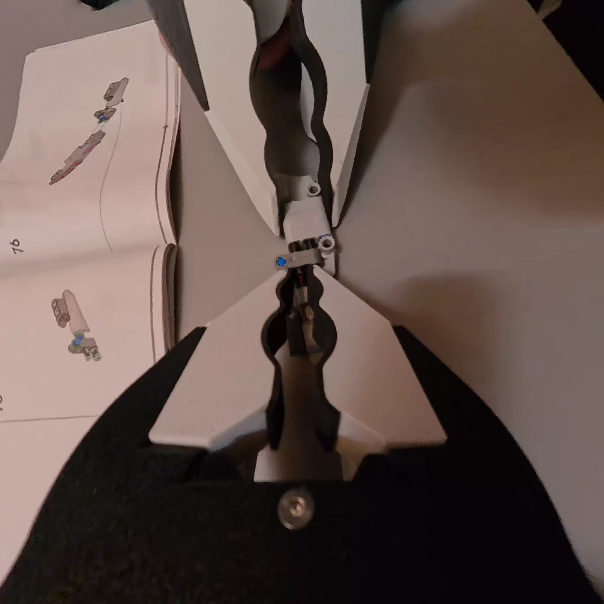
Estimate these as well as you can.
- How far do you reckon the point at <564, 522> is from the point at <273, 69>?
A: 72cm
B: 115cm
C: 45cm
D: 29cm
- D: 29cm
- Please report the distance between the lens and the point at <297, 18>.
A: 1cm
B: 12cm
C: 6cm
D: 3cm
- B: 12cm
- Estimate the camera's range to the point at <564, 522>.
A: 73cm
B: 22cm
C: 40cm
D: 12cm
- D: 12cm
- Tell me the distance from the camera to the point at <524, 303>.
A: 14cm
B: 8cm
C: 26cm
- A: 14cm
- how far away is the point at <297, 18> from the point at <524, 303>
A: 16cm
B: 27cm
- A: 16cm
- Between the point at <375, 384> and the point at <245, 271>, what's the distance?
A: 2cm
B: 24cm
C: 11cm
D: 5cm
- C: 11cm
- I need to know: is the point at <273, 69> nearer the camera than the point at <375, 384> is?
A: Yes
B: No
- B: No
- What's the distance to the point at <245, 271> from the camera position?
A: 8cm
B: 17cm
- B: 17cm
